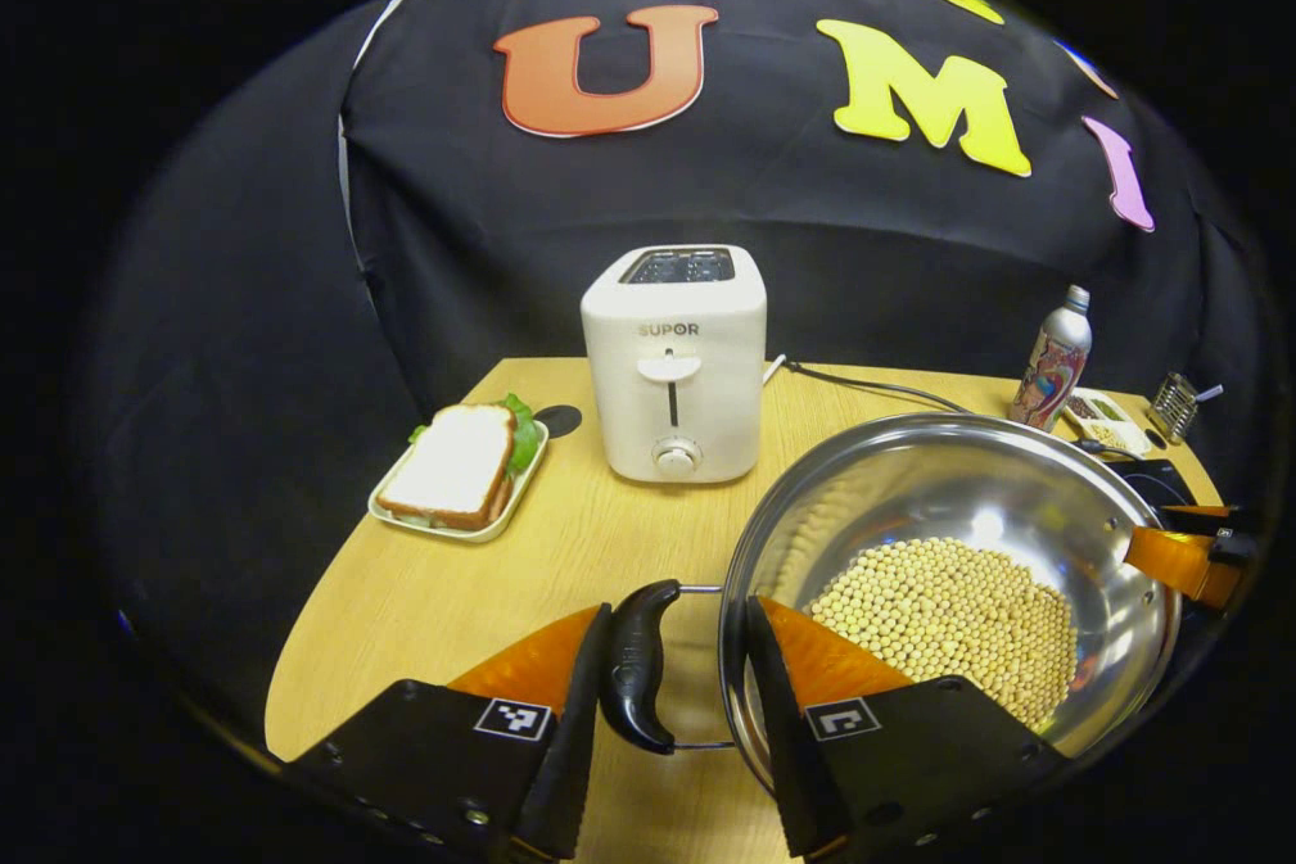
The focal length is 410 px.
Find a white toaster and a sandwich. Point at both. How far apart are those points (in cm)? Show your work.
White toaster: at (673, 307), depth: about 22.5 cm
Sandwich: at (468, 458), depth: about 27.9 cm
Gap in the image plane: about 19.0 cm
Depth gap = 27.9 - 22.5 = 5.4 cm
Distance = sqrt(gap in the image plane^2 + depth gap^2) = sqrt(19.0^2 + 5.4^2) = 19.8 cm
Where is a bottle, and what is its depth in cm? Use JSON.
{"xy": [1033, 416], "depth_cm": 32.3}
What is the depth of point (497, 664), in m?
0.09
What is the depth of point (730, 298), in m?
0.23
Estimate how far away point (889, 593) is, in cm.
18.6
